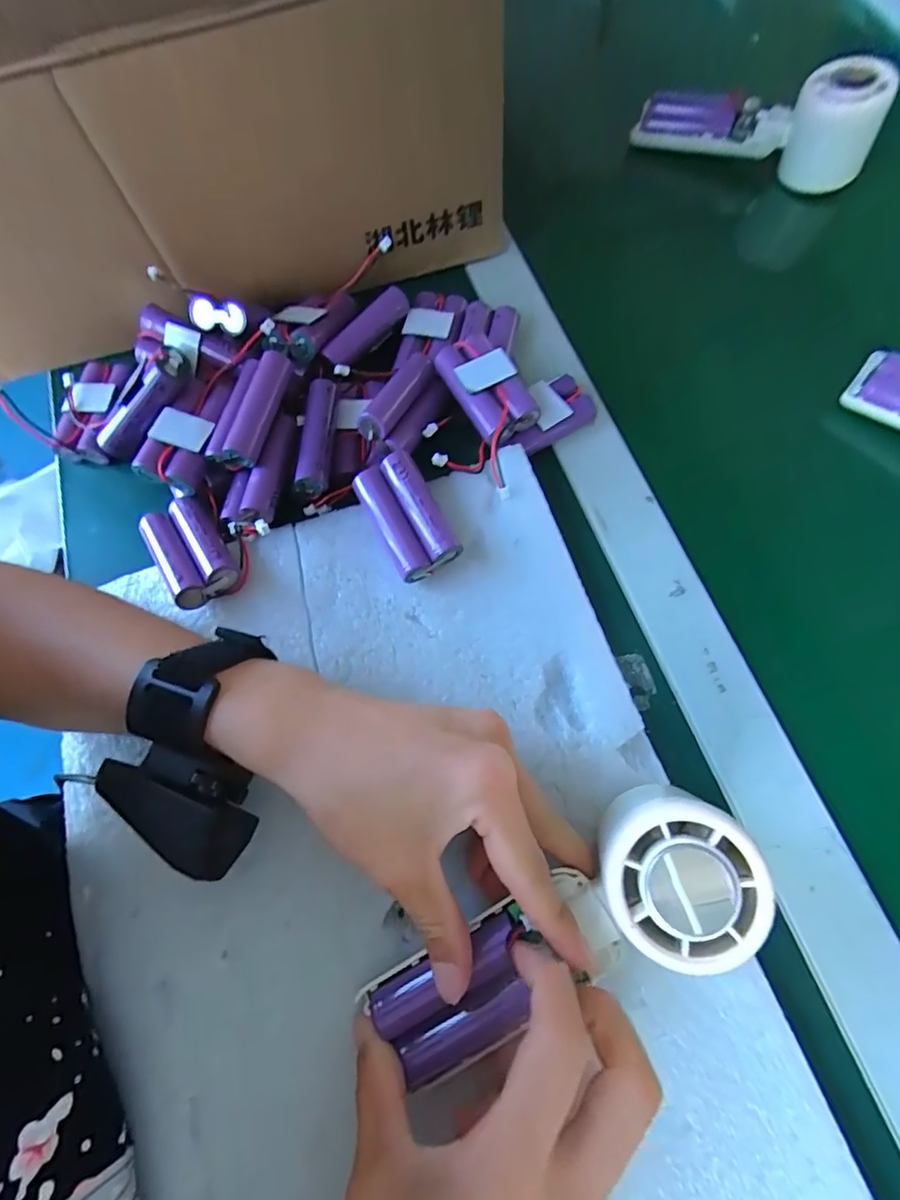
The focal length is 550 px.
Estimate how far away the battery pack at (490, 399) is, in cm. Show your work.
Opposite edges: (447, 342), (511, 434)
Real size ≈ 6.5 cm
Size in the image = √((511 − 447)² + (434 − 342)²) = 112 px
Depth = focal length × real size / size in the image = 550 × 6.5 / 112 = 31.9 cm
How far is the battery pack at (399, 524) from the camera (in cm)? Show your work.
Opposite edges: (374, 463), (433, 571)
Real size ≈ 6.7 cm
Size in the image = √((433 − 374)² + (571 − 463)²) = 123 px
Depth = focal length × real size / size in the image = 550 × 6.7 / 123 = 30.0 cm
